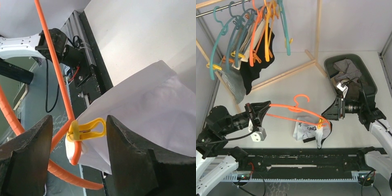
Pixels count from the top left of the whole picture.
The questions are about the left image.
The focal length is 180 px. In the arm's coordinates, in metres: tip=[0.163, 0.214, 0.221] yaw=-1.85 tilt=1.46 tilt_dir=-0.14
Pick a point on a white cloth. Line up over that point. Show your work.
White cloth: pixel (159, 110)
Where the gripper would land: (162, 141)
Offset right in the picture: about 0.016 m
Offset up in the picture: about 0.032 m
Picture right, in the arm's axes = (cos(yaw), sin(yaw)) = (cos(-1.85), sin(-1.85)) = (-0.276, -0.961)
Picture up, in the arm's axes = (-sin(yaw), cos(yaw)) = (0.961, -0.276)
Move = offset right * picture right + offset up * picture up = 0.016 * (-0.276, -0.961) + 0.032 * (0.961, -0.276) = (0.026, -0.024) m
New position = tip + move = (0.163, 0.214) + (0.026, -0.024) = (0.189, 0.190) m
Distance to move = sqrt(0.026^2 + (-0.024)^2) = 0.035 m
Lined up before the move (within 0.02 m)? 0.035 >= 0.02, so no
